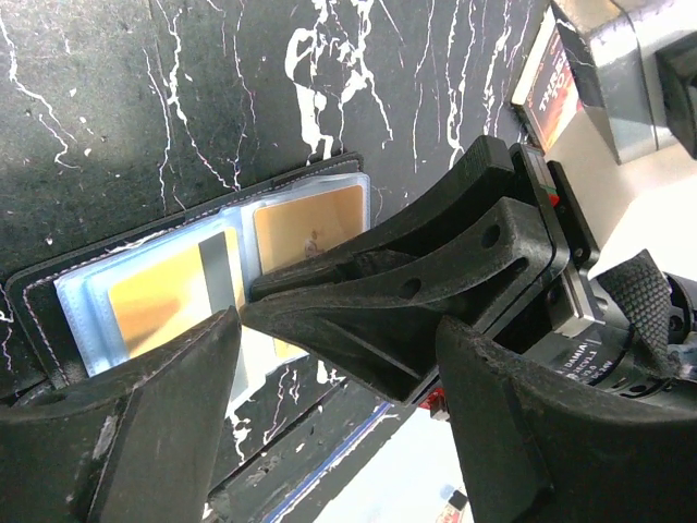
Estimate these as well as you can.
lateral correction for the black card holder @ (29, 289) (centimetres; positive means right): -9.3
